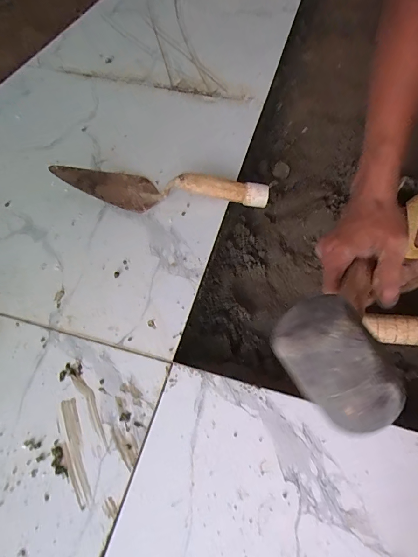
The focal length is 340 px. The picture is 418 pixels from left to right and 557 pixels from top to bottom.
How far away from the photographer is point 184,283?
41.3 centimetres

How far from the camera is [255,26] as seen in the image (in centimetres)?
111.5

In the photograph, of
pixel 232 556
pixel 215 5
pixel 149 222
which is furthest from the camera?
pixel 215 5

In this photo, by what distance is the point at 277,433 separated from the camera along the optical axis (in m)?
0.324

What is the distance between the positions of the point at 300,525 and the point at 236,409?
0.336ft

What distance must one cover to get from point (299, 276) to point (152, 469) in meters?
0.310

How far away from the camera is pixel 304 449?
0.316 m

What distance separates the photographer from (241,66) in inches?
45.61

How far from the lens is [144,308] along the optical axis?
396 mm

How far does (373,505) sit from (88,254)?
0.396 metres

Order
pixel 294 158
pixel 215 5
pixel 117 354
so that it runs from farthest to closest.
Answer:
pixel 215 5 > pixel 294 158 > pixel 117 354

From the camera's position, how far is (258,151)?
2.019ft

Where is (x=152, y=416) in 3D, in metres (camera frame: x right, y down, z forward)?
(-0.054, 0.132, 0.333)

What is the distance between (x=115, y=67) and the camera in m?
0.671

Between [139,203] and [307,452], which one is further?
[139,203]

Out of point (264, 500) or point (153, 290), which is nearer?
point (264, 500)

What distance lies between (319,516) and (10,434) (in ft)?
0.933

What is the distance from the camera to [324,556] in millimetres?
275

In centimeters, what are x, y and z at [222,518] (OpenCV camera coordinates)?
(1.1, 19.9, 29.0)

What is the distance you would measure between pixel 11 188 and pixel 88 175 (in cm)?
13.8

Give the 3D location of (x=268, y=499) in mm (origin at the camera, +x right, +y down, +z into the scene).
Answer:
(50, 188, 297)

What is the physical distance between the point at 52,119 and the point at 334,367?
0.649 metres

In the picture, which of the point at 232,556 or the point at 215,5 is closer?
the point at 232,556
